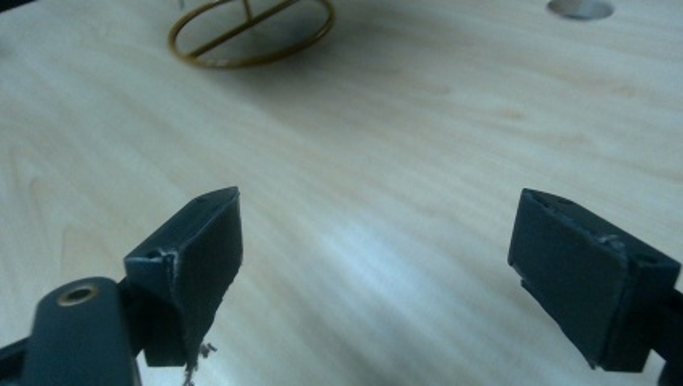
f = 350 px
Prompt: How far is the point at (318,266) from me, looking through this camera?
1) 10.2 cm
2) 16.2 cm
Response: 2

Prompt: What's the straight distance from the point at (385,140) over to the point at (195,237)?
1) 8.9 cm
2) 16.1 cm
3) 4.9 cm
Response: 2

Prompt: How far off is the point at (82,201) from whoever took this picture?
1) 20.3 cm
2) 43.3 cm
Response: 1

